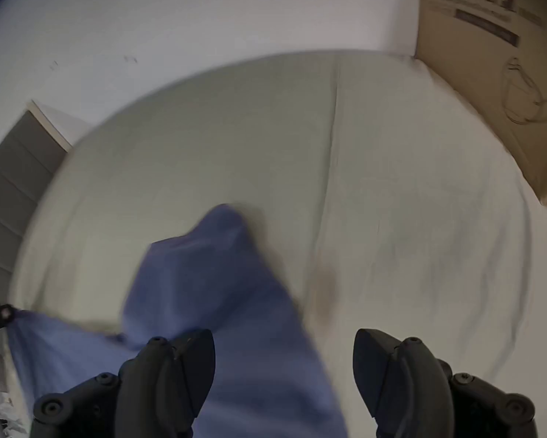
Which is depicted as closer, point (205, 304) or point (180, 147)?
point (205, 304)

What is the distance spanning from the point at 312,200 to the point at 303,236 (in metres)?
0.041

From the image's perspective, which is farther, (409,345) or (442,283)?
(442,283)

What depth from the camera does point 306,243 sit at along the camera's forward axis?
7.13 inches

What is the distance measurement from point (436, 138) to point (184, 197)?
35.1 cm

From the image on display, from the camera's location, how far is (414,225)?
17.0cm

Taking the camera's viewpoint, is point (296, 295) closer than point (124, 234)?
Yes

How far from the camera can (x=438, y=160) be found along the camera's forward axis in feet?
0.676

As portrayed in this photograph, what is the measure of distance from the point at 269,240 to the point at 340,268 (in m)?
0.068

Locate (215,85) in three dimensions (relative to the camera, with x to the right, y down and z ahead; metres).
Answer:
(-0.141, -0.325, 0.435)

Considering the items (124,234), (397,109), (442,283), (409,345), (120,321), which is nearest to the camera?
(409,345)

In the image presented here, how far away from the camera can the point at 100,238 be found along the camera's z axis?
0.245m

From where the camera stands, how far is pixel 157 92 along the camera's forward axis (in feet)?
1.802

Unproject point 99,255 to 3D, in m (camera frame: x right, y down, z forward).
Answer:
(-0.247, 0.043, 0.228)

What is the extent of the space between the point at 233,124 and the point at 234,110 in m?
0.050

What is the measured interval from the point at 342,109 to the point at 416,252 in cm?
23.7

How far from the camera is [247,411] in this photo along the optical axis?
11.3 cm

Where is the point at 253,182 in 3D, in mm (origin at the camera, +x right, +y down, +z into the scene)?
(-22, -41, 231)

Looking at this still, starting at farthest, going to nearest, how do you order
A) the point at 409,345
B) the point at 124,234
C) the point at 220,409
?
the point at 124,234 → the point at 220,409 → the point at 409,345

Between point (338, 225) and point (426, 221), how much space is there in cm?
9.1

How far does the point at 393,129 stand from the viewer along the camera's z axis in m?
0.246

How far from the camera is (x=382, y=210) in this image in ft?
0.604

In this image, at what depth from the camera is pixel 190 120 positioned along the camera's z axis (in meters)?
0.353
